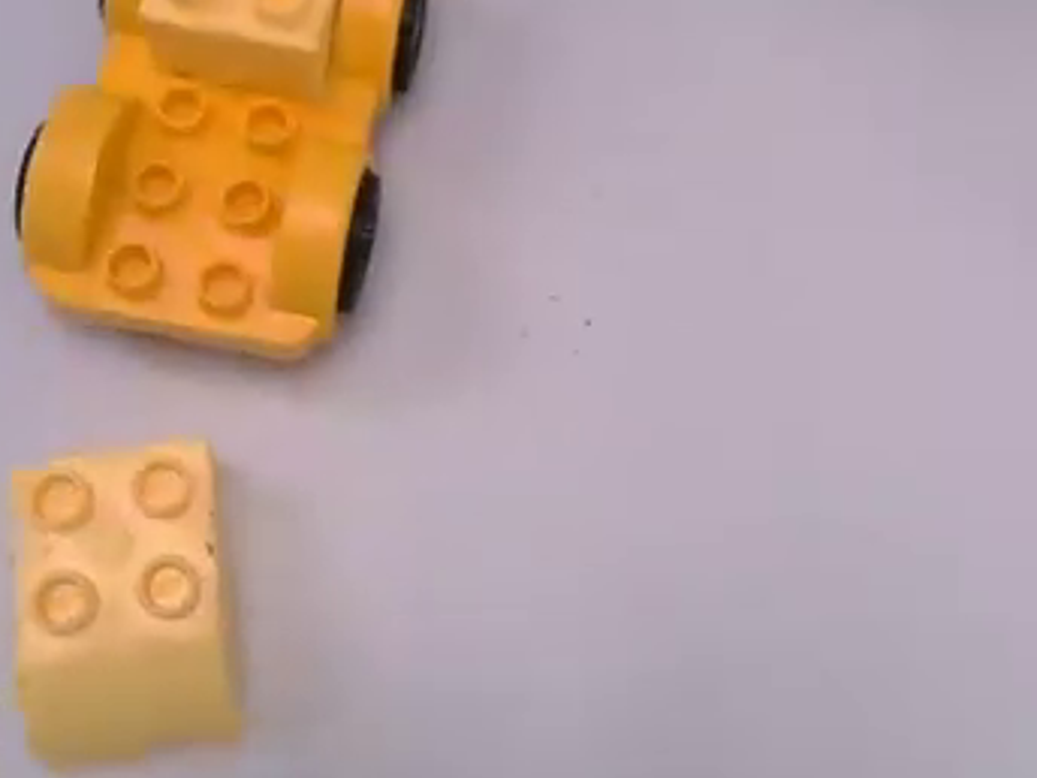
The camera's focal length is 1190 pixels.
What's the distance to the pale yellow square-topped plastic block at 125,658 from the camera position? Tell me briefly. Approximately 7.2 in.
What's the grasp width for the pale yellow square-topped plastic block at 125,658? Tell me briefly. Probably around 1.3 in.
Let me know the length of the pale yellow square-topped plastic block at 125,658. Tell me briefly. Approximately 1.9 in.
